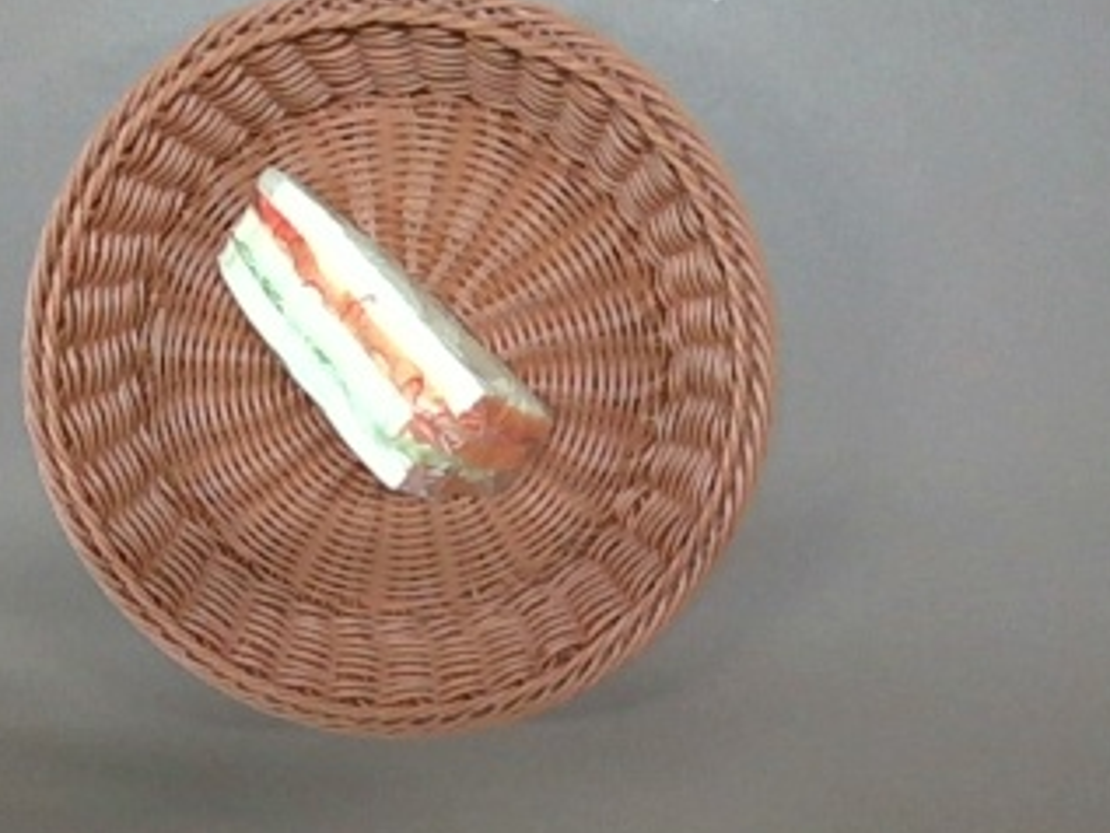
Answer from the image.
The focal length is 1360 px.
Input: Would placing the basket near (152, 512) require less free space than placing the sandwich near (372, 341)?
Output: no
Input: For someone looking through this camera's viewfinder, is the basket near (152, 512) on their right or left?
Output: left
